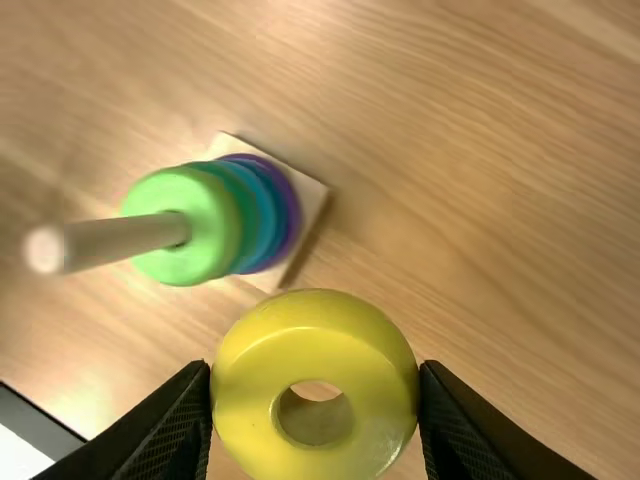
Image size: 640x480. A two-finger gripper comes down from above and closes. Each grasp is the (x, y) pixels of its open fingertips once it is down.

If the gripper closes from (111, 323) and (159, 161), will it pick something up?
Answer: Yes

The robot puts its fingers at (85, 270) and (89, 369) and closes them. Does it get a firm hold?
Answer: No

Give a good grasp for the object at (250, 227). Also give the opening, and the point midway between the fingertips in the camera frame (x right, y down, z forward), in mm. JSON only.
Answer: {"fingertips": [[109, 184], [131, 292]], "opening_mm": 37, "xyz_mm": [-64, -1, 129]}

